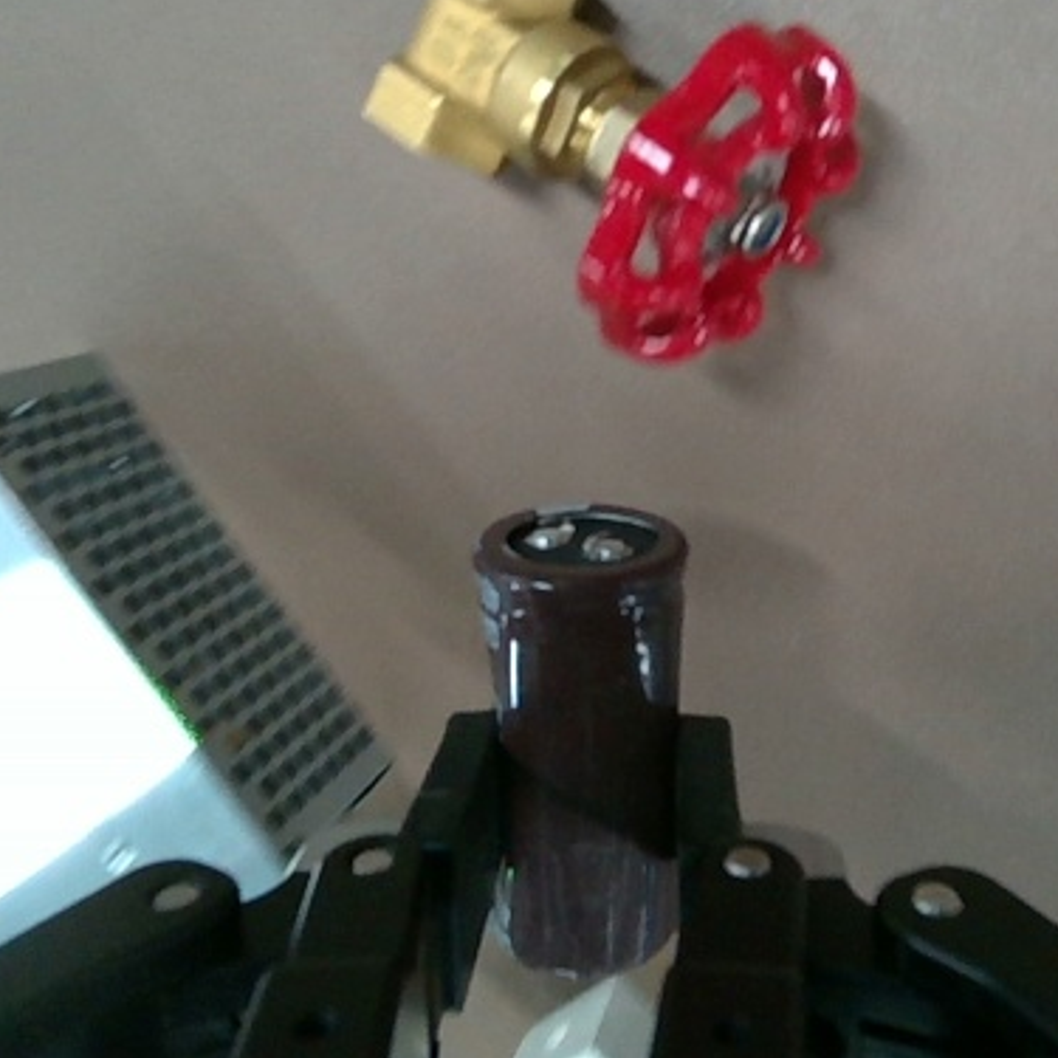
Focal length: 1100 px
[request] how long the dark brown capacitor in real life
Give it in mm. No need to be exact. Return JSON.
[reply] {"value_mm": 67}
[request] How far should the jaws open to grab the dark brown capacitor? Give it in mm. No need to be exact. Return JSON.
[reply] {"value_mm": 24}
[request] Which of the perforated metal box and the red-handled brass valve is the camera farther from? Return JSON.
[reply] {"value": "perforated metal box"}
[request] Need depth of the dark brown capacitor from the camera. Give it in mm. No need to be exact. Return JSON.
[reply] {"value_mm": 148}
